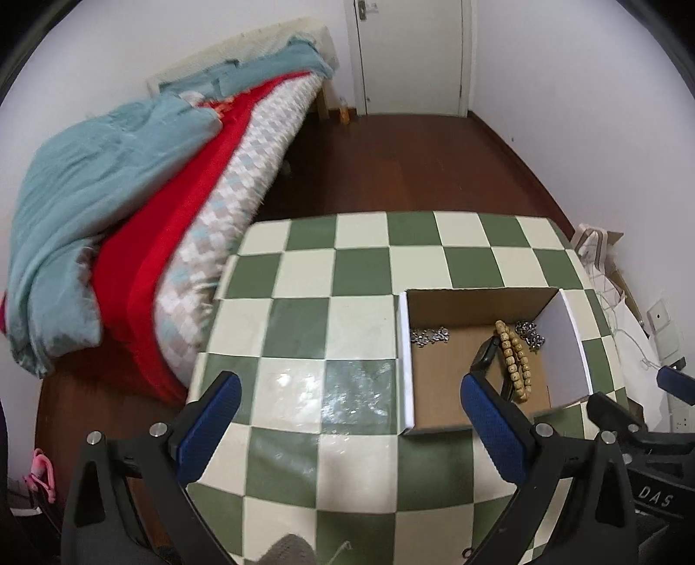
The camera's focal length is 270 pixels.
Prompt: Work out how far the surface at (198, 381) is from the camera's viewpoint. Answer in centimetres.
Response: About 27.6 centimetres

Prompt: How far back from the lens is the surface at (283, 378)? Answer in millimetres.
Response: About 273 millimetres

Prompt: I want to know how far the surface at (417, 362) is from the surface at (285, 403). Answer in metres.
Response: About 0.145 metres

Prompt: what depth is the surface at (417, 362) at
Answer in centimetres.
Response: About 26.8 centimetres

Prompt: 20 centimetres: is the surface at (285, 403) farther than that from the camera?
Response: Yep

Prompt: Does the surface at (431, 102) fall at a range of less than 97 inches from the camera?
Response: Yep

